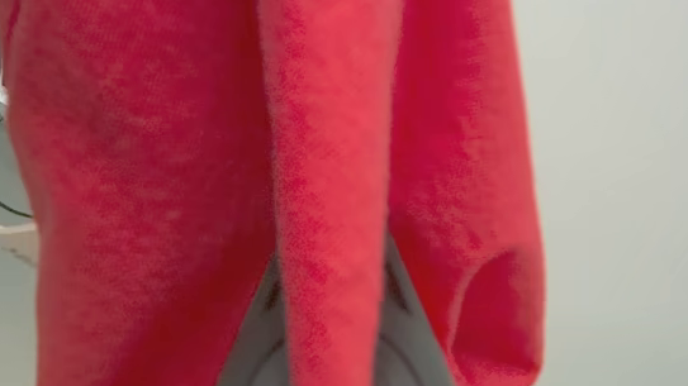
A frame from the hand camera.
Q1. i need the depth for the spot at pixel (x=583, y=224)
I need it in millimeters. Reply in plain English.
A1. The photo places the spot at pixel (x=583, y=224) at a depth of 650 millimeters.

Q2. Compute the depth of the spot at pixel (x=544, y=34) in camera coordinates. I need it in millimeters. Reply in plain English.
A2. The camera is separated from the spot at pixel (x=544, y=34) by 606 millimeters.

Q3. Estimate depth: the spot at pixel (x=558, y=241). I need it in millimeters. Reply in plain English.
A3. The spot at pixel (x=558, y=241) sits 673 millimeters from the camera.

Q4. Give me the range from the camera to the spot at pixel (x=664, y=315). I need it in millimeters. Reply in plain English.
A4. The z-distance from the camera to the spot at pixel (x=664, y=315) is 635 millimeters.

